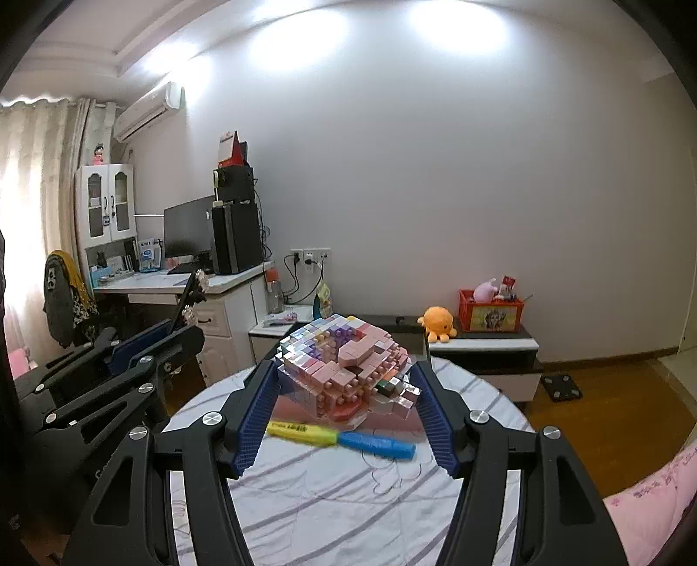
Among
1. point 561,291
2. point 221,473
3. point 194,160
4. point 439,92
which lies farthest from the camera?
point 194,160

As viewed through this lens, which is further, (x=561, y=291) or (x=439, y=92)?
(x=561, y=291)

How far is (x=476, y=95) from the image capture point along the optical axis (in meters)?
1.033

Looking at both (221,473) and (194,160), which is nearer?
(221,473)

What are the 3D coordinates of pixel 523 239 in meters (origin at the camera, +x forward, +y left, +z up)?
(1.227, -1.006, 0.330)

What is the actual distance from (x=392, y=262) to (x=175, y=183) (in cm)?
167.8

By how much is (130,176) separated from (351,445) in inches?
105.37

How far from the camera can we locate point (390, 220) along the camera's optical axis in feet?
4.511

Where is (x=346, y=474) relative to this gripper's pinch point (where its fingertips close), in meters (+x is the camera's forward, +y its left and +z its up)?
(0.138, -0.004, -0.170)

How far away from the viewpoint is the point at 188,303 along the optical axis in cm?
15.8

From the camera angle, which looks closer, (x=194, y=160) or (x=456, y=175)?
(x=456, y=175)

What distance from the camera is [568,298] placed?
4.061 ft

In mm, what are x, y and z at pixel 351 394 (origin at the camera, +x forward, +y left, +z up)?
(90, -3, -34)

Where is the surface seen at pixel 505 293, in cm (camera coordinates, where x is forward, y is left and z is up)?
(124.9, -87.2, 2.6)

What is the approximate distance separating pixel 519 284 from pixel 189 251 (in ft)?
6.667

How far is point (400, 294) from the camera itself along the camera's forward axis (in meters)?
1.485

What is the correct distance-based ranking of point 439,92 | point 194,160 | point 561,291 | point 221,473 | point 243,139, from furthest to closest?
point 194,160 > point 243,139 > point 561,291 > point 439,92 > point 221,473

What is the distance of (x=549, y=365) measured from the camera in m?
1.365

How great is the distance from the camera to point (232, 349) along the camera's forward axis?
120.6cm

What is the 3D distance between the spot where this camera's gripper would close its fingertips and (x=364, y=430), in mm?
258

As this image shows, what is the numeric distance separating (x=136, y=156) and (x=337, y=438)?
2.697 m

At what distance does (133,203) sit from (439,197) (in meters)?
2.455

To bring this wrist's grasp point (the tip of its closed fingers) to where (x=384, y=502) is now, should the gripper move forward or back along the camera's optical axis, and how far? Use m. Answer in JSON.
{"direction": "forward", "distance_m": 0.095}

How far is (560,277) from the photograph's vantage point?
1.222 m

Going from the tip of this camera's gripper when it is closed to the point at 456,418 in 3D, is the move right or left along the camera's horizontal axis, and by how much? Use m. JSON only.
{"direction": "right", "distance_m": 0.034}

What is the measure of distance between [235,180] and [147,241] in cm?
123.7

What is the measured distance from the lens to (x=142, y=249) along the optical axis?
5.968ft
